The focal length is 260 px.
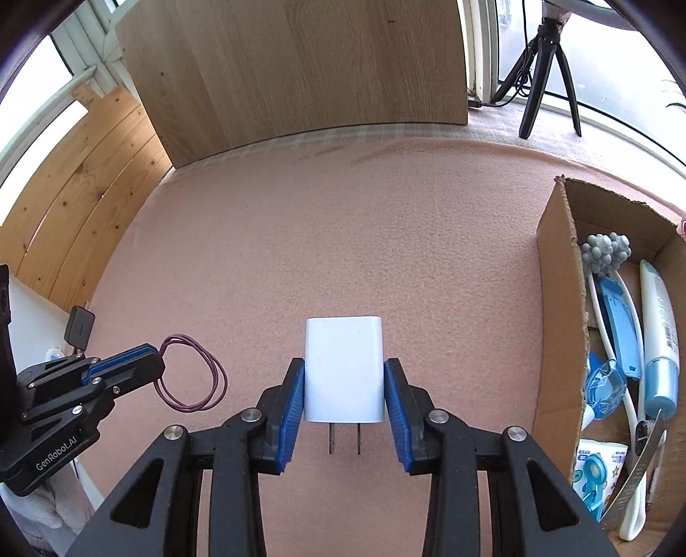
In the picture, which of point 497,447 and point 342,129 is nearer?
point 497,447

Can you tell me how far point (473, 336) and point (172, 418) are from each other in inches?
10.13

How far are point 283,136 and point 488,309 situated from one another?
37.4cm

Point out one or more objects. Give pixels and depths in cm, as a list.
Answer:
- cardboard box [562, 300]: 11.9 cm
- white charger [344, 367]: 9.7 cm

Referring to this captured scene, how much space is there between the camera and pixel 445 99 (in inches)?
9.76

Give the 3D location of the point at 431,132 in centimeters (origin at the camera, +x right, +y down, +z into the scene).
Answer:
(11.1, -20.9, 27.4)

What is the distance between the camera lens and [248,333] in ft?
0.667

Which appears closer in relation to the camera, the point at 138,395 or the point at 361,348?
the point at 361,348

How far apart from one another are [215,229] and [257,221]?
0.061 metres

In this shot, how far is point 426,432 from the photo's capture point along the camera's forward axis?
0.070 meters

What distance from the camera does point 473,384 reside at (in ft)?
0.481

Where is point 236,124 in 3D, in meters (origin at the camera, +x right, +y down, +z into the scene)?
(-0.175, -0.282, 0.337)

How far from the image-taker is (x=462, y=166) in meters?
0.229

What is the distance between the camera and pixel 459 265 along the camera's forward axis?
0.606ft

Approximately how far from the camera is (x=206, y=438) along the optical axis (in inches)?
2.55

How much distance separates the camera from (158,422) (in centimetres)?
18.5

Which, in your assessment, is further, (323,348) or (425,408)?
(323,348)

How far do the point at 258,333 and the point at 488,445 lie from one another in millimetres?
179
